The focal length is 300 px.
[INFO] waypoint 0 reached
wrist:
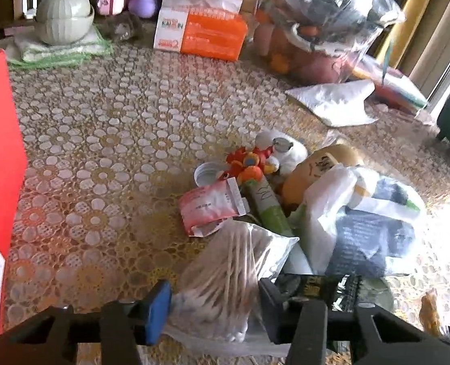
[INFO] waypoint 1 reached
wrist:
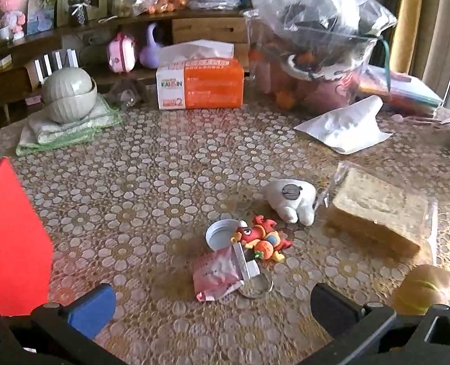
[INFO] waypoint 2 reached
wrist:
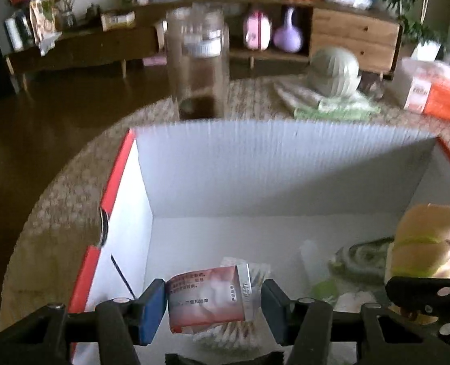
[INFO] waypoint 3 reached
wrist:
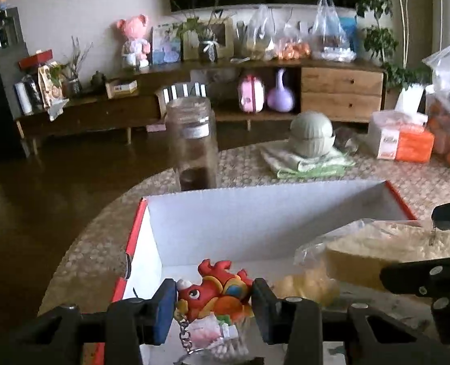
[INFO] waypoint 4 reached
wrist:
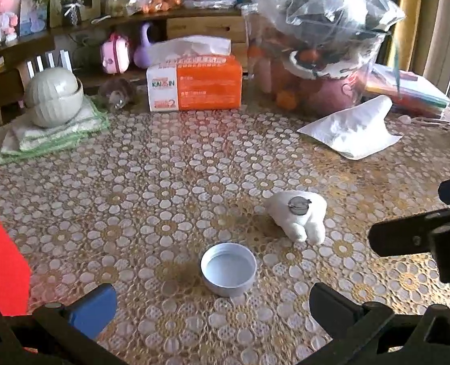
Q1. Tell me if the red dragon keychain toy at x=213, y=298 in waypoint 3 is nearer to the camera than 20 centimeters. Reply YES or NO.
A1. YES

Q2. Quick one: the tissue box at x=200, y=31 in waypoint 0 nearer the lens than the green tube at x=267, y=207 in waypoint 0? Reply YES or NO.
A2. NO

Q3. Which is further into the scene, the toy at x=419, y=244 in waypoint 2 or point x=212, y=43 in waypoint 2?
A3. point x=212, y=43 in waypoint 2

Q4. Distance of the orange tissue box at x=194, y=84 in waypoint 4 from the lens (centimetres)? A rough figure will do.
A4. 40

